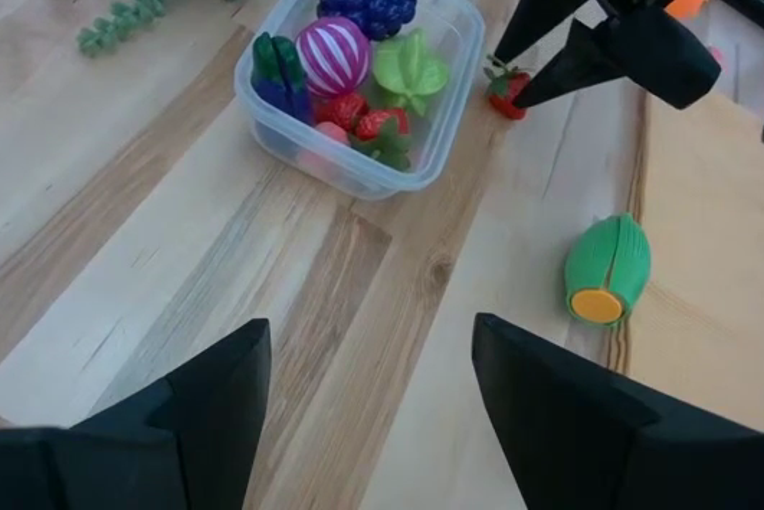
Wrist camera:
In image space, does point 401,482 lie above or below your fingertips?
Below
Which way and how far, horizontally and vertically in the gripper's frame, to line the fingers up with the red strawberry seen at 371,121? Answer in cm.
Right by 1.5cm / up by 3.6cm
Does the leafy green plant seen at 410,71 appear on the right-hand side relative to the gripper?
Yes
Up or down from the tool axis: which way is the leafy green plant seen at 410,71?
Up
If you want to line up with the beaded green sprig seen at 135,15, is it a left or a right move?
Left
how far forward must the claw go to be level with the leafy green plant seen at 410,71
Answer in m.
0.213m
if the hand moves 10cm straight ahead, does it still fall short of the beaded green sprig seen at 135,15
Yes
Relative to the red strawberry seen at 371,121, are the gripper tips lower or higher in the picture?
Lower
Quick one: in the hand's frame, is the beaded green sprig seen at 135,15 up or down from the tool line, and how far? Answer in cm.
Up by 9.8cm
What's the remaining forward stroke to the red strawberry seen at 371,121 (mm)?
178mm
